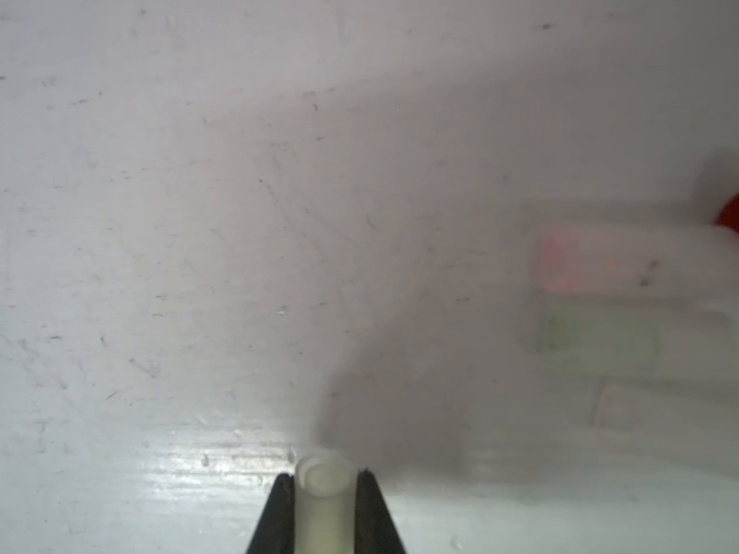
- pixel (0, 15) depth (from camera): 9 centimeters
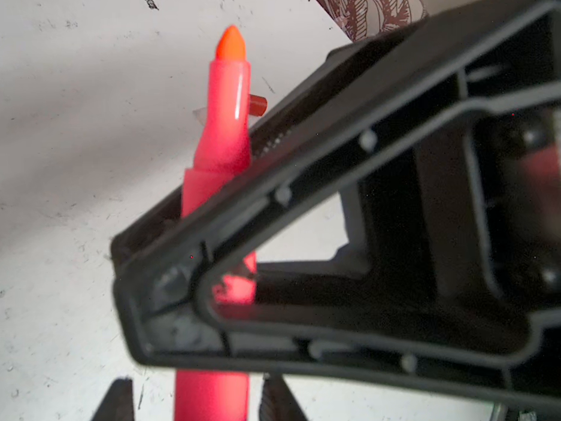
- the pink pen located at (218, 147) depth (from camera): 8 centimeters
